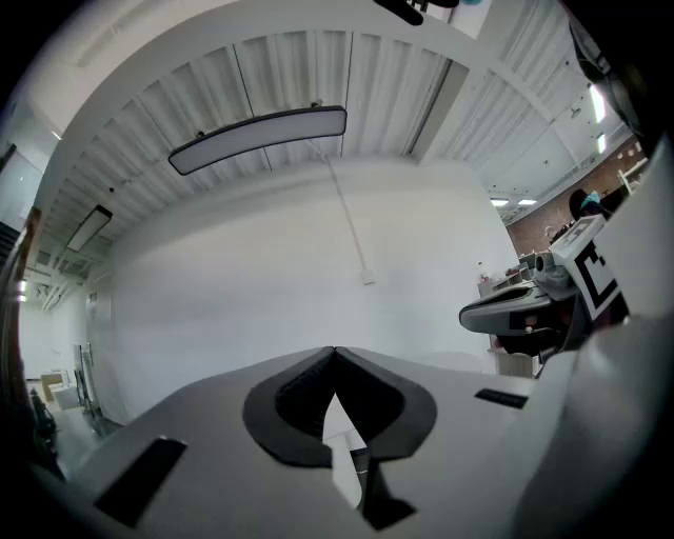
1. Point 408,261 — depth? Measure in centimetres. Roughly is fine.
116 cm
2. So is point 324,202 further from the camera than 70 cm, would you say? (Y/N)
Y
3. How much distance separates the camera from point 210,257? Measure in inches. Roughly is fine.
43 in
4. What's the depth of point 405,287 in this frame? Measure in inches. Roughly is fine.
43 in
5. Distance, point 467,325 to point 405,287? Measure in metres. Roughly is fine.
1.02 m
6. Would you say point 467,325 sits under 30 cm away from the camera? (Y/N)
Y
